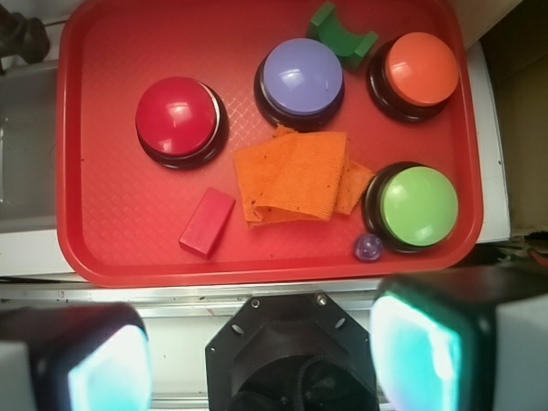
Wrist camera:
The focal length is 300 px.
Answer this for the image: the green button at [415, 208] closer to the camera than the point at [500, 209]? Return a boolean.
True
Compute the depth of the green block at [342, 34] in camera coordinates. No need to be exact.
29 centimeters.
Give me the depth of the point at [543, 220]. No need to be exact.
28 centimeters.
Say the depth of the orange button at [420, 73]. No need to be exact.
27 centimeters.
